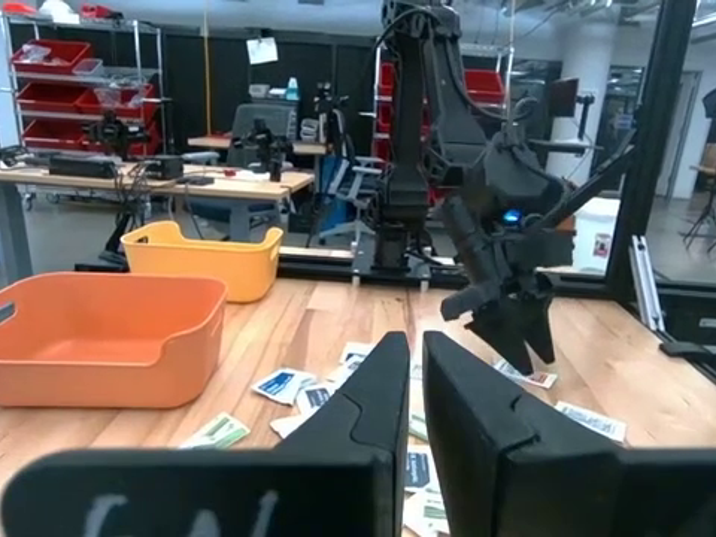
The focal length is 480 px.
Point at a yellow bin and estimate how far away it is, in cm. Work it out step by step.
Location: (163, 252)
Endpoints: (127, 256), (276, 267)
Apparent span = √((276 - 127)² + (267 - 256)²) = 149 px
Real span ≈ 19.2 cm
Depth = focal length · real span / apparent span = 480 · 19.2 / 149 = 61.9 cm
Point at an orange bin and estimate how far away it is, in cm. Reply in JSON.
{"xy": [82, 337], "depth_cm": 51.0}
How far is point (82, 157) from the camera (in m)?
2.069
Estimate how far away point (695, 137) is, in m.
4.821
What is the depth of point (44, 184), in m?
1.995
